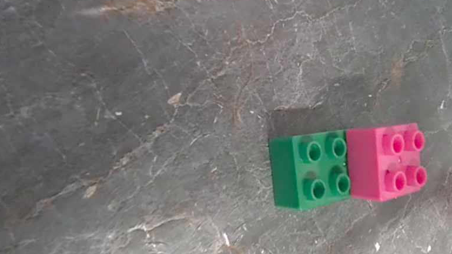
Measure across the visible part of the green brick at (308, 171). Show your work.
Physical span ≈ 3.7 cm
Edges: (272, 175), (347, 167)
Span in the image = √((347 - 272)² + (175 - 167)²) = 75 px
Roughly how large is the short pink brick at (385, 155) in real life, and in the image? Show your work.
Physical span ≈ 3.1 cm
Edges: (383, 127), (390, 199)
Span in the image = √((390 - 383)² + (199 - 127)²) = 72 px
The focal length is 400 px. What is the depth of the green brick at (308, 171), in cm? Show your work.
Depth = focal length · physical span / span in the image = 400 · 3.7 / 75 = 19.7 cm
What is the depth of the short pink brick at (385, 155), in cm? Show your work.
Depth = focal length · physical span / span in the image = 400 · 3.1 / 72 = 17.2 cm
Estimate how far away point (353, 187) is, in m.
0.193
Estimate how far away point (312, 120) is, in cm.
21.0
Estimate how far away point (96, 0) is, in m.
0.150
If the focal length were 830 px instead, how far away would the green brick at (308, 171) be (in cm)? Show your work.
Depth = focal length · physical span / span in the image = 830 · 3.7 / 75 = 40.9 cm
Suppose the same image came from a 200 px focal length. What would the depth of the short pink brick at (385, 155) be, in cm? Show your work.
Depth = focal length · physical span / span in the image = 200 · 3.1 / 72 = 8.6 cm
